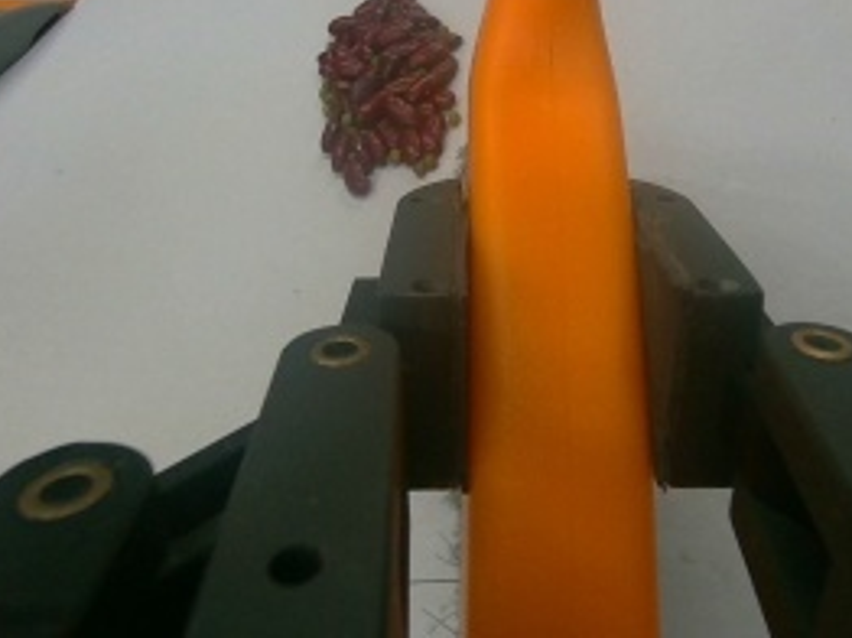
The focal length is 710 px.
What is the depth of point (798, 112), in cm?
20.1
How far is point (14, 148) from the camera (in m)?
0.327
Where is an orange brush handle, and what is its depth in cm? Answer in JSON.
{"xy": [560, 512], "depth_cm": 8.0}
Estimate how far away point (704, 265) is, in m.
0.081
